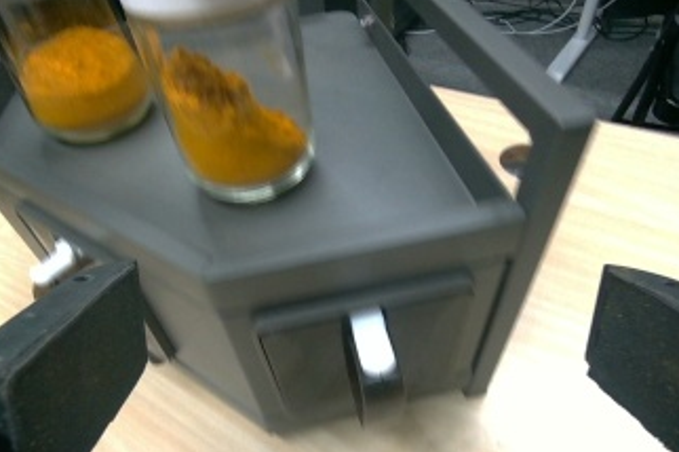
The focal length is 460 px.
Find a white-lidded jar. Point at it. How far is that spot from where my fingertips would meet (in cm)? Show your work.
Where the fingertips would meet: pixel (358, 271), depth ≈ 11.2 cm
White-lidded jar: pixel (218, 39), depth ≈ 16.3 cm
Forward = object depth - fingertip depth = 16.3 - 11.2 = 5.1 cm
Right of the fingertips ≈ -4.6 cm
Down from the fingertips ≈ -8.0 cm
Total distance = √(forward² + right² + down²) = √(5.1² + (-4.6)² + (-8.0)²) = 10.5 cm
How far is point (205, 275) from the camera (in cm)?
15.3
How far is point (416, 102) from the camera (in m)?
0.26
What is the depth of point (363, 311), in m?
0.17
